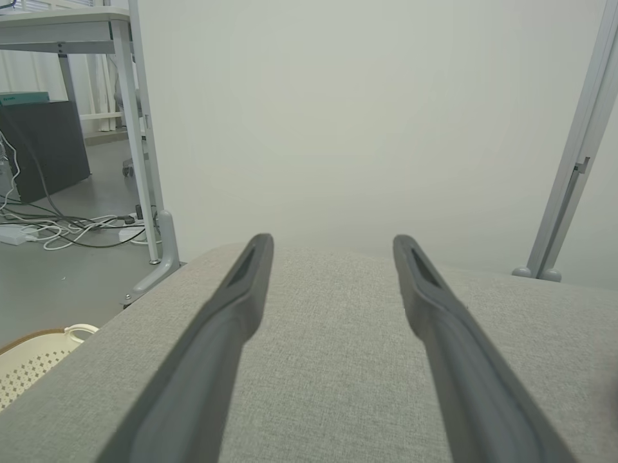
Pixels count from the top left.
Input: Looking from the camera, how much further away is pixel (563, 298) than pixel (15, 439) (m)? Leave out the unit.
Output: 0.133
Input: Can you tell how far pixel (15, 383) is from the camera (m)? Leave out the unit.
Output: 0.602
Input: Which one is less deep in the scene, pixel (538, 113) or pixel (323, 298)?
Output: pixel (323, 298)
Input: Which one is more in the foreground, pixel (592, 178) or pixel (350, 264)?
Output: pixel (350, 264)
